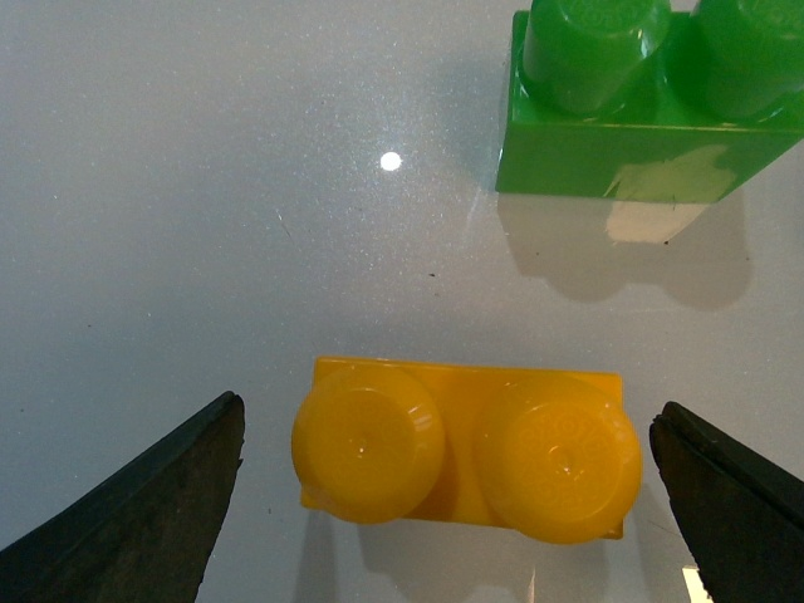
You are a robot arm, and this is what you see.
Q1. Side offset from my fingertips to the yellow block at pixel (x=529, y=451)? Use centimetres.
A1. 1.1 right

